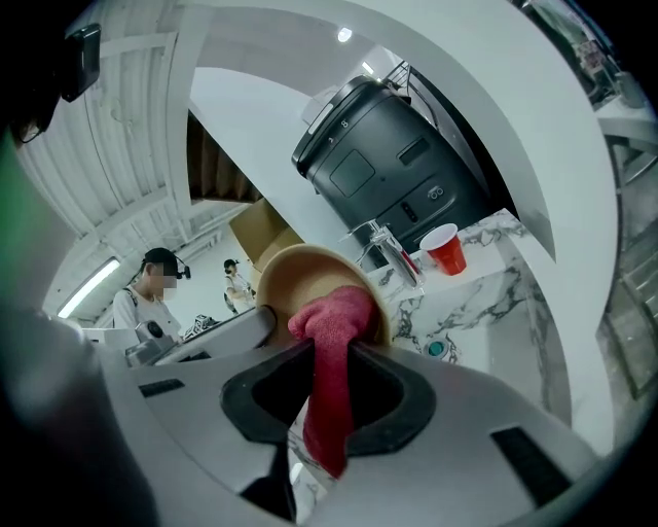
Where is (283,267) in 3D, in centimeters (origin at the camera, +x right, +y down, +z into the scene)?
(-4.1, 0.5, 12.9)

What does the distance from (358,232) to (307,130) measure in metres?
0.462

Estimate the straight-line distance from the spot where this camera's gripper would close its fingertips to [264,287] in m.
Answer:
0.067

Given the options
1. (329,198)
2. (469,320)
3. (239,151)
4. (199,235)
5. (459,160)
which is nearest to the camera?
(469,320)

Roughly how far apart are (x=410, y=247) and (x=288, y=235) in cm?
73.9

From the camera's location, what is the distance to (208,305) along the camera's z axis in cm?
243.4

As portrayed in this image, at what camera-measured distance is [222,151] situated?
1413mm

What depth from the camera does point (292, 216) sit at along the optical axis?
2.658ft

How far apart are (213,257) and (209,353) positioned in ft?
11.838

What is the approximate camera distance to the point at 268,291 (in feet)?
0.448

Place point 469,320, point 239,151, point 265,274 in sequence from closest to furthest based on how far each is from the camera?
point 265,274 → point 469,320 → point 239,151

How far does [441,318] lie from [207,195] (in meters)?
2.836

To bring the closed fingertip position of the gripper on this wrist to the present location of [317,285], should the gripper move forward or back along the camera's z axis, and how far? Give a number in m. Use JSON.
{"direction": "forward", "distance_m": 0.033}

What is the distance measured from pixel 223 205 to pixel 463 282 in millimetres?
3221

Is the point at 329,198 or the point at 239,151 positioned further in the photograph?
the point at 239,151

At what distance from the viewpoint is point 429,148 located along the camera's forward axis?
1.332 feet

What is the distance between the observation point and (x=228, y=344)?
94mm

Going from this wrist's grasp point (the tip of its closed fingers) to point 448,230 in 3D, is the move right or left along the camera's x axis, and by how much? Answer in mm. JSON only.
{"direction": "right", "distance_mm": 220}

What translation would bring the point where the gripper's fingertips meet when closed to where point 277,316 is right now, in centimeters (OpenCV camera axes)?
(-4.5, -0.1, 3.1)

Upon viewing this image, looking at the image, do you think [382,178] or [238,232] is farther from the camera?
[238,232]

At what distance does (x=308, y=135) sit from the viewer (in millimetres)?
479

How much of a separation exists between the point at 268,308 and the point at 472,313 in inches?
13.72

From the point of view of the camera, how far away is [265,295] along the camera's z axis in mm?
136

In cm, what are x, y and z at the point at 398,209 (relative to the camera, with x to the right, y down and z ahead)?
(24.8, -19.3, 54.0)

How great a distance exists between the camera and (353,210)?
0.625m

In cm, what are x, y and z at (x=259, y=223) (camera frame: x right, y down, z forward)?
(-40.8, -21.0, 81.8)

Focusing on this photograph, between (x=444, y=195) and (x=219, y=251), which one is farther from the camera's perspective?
(x=219, y=251)
